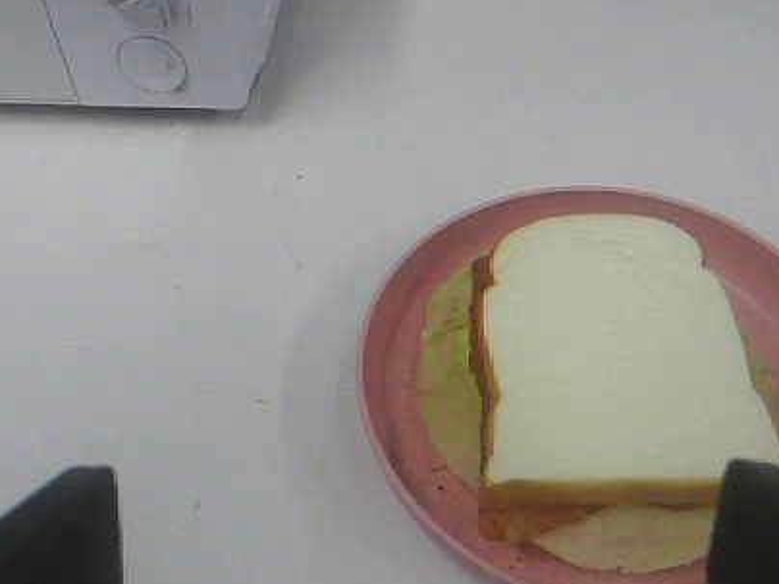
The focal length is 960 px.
Q1. Is 12 centimetres more than the distance from the fingertips to the pink plate at x=407, y=417? (Y/N)
A1. N

